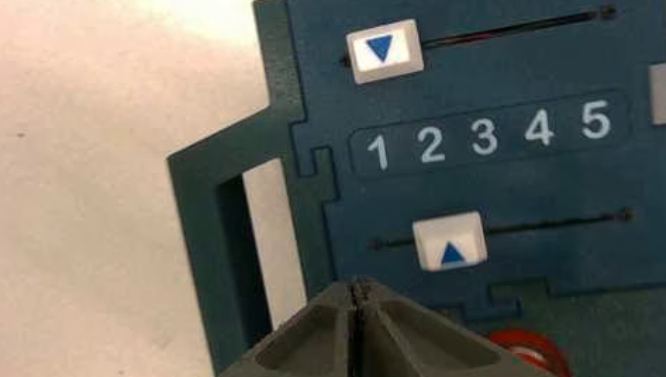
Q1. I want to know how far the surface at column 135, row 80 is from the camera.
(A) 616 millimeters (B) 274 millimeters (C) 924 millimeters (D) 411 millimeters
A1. B

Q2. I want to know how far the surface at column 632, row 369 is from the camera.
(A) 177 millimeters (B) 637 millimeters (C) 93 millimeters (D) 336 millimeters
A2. A

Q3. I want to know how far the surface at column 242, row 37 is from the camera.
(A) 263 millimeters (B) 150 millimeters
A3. A

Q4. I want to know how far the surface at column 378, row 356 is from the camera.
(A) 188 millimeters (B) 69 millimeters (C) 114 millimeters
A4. C

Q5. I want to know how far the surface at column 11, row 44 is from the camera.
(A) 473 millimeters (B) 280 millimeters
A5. B

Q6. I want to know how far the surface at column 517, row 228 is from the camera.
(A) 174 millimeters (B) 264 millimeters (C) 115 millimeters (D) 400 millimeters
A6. A

